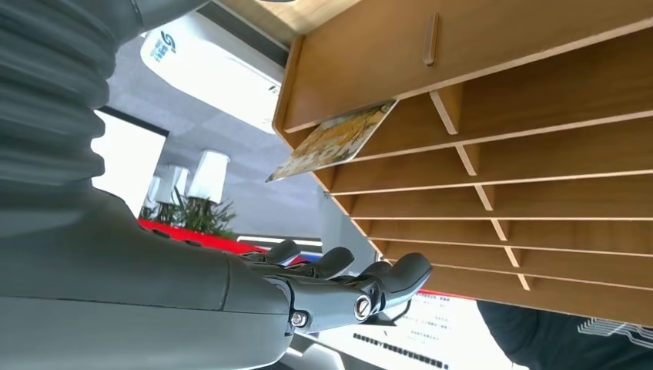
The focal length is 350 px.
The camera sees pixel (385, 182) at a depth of 0.197 meters.
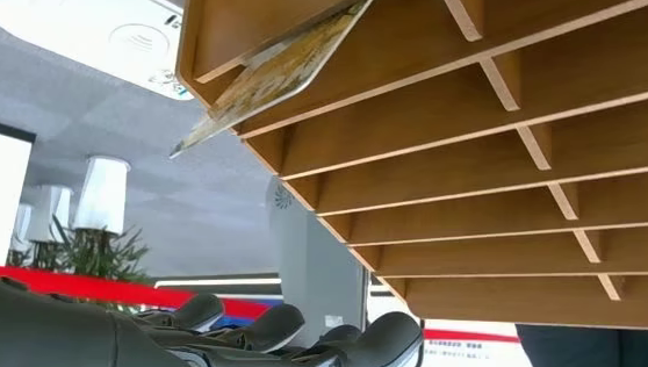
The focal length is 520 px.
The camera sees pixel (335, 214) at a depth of 0.226 meters.
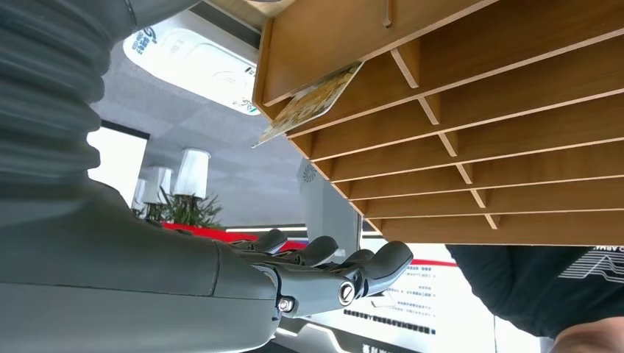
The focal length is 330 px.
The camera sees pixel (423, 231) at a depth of 0.274 meters.
